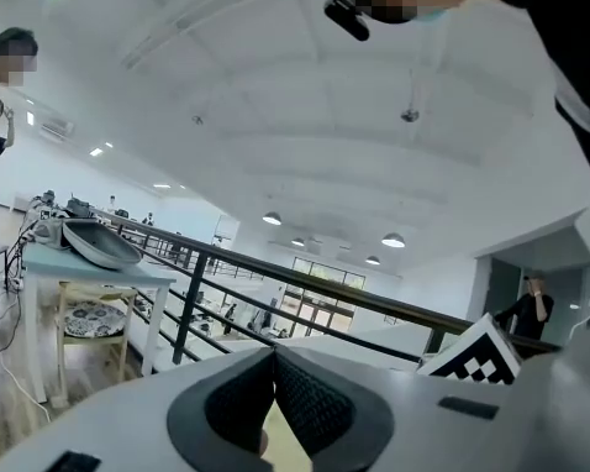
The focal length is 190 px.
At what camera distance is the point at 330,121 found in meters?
3.15

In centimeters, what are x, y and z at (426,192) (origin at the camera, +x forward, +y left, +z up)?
(408.6, -318.2, 111.9)

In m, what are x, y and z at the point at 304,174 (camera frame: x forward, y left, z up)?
(5.086, -0.268, 1.691)

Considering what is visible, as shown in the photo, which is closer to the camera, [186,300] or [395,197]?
[186,300]

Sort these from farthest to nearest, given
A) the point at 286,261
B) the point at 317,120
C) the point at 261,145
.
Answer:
1. the point at 286,261
2. the point at 261,145
3. the point at 317,120

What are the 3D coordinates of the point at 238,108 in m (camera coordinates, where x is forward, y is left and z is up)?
(3.184, 1.015, 2.512)

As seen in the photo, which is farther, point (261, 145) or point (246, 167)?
point (246, 167)

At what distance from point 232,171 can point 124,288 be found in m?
4.90

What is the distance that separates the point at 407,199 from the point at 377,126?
2.45 metres

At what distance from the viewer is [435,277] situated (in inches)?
165.60

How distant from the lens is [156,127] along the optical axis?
106.50 inches

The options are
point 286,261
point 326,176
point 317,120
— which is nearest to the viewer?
point 317,120

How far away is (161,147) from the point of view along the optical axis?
115.64 inches

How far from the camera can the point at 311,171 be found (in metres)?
4.81

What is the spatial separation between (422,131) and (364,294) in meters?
3.28

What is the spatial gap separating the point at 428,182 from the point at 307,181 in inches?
119.59

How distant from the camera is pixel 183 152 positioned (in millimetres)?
3428

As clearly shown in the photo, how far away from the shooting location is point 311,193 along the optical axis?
5.83 meters

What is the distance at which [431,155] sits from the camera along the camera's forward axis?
3.04 m

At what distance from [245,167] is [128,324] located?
5406mm

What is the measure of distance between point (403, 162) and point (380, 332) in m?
3.29

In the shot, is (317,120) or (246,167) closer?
(317,120)

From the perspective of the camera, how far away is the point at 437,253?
14.295 feet
